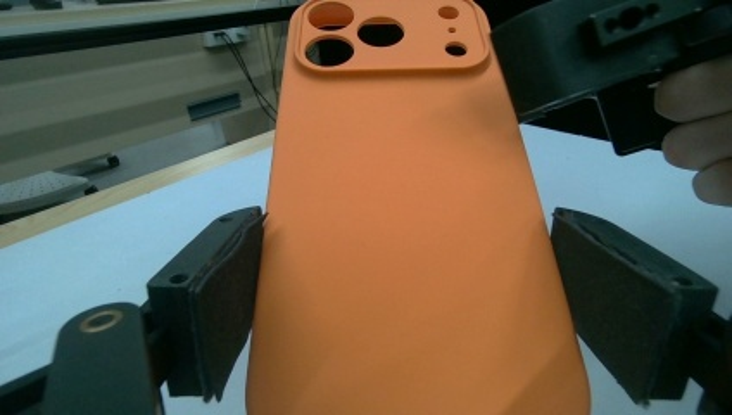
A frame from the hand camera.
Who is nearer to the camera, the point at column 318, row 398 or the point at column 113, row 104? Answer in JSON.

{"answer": "point at column 318, row 398"}

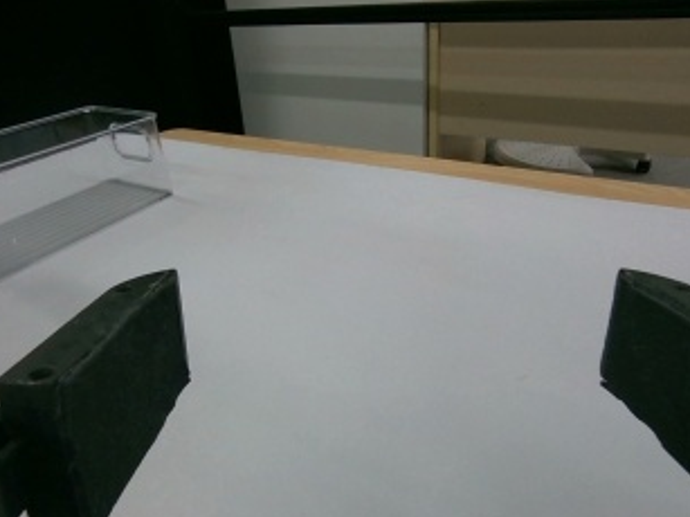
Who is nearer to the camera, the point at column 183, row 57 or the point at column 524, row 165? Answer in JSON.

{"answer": "point at column 183, row 57"}

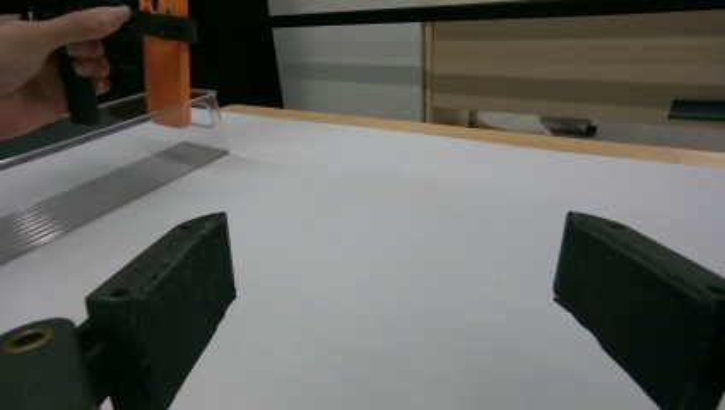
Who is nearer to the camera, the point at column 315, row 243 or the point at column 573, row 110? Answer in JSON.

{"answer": "point at column 315, row 243"}

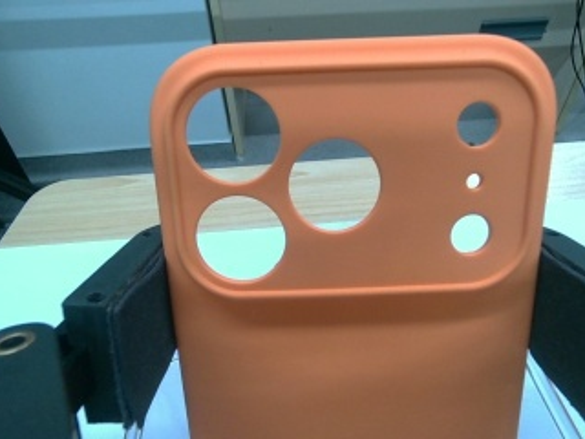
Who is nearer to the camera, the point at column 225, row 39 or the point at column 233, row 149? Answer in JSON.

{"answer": "point at column 225, row 39"}

